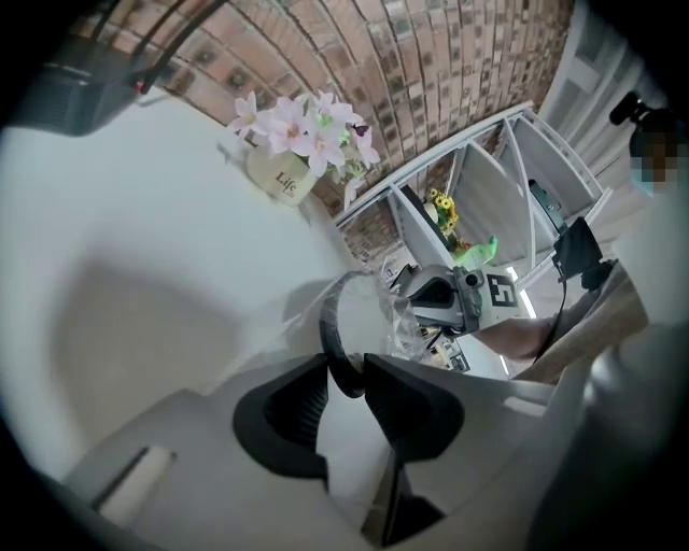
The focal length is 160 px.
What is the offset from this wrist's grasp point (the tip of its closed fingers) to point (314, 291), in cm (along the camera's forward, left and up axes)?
(10.1, 4.4, 3.0)

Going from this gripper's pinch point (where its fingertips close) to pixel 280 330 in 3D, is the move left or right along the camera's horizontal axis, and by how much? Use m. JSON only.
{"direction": "left", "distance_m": 0.061}

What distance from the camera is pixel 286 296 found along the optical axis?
16.0cm

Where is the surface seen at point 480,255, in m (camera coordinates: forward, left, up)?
(0.514, -0.533, 0.070)

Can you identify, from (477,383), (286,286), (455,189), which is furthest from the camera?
(455,189)

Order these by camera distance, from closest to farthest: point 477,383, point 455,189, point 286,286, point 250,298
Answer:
point 477,383, point 250,298, point 286,286, point 455,189

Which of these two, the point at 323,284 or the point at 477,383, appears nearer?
the point at 477,383

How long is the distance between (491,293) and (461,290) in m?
0.044

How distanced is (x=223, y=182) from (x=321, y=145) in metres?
0.128

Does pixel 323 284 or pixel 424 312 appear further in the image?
pixel 323 284

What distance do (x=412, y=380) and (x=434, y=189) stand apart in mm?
790

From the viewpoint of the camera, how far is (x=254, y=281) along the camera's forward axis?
0.442ft

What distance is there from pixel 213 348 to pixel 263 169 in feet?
0.809

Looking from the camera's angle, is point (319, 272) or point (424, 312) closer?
point (424, 312)

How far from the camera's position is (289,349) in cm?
13.3

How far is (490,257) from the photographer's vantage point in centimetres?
50.1

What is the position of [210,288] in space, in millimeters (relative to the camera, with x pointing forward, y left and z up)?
(95, 92, -11)

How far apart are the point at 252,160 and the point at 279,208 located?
0.291 feet

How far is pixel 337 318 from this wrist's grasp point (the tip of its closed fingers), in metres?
0.026

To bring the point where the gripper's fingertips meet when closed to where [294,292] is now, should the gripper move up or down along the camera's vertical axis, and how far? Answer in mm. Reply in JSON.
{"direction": "up", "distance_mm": 33}

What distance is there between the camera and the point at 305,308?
175mm

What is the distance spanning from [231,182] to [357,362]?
0.248 m

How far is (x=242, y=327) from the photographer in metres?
0.102

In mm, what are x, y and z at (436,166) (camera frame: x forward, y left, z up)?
(657, -469, 537)

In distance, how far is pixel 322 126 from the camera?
0.156m

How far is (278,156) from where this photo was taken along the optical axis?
0.202m

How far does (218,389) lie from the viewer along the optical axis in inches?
2.68
